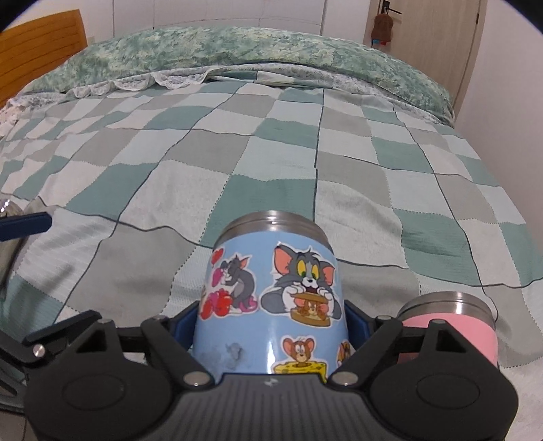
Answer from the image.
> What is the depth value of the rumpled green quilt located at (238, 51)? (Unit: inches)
Around 22.3 in.
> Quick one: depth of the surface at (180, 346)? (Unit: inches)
Maybe 2.8 in.
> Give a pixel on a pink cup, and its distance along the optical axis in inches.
(474, 333), 3.7 in
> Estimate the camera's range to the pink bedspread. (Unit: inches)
I can't see the pink bedspread here.
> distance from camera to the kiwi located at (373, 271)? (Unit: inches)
This photo doesn't show any kiwi.
